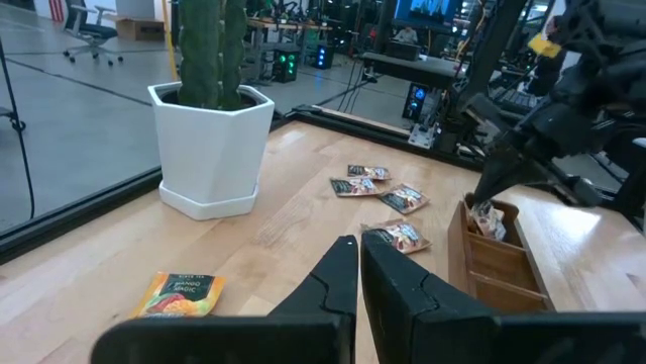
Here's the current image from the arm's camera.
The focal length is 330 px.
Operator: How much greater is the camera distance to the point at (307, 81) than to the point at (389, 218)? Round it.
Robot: 339 cm
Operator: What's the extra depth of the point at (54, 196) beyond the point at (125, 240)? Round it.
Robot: 123 cm
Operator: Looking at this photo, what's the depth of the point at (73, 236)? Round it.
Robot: 33 cm
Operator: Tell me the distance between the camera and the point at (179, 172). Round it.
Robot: 37 cm
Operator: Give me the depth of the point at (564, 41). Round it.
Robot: 36 cm
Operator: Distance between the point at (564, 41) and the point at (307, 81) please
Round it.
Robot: 369 cm
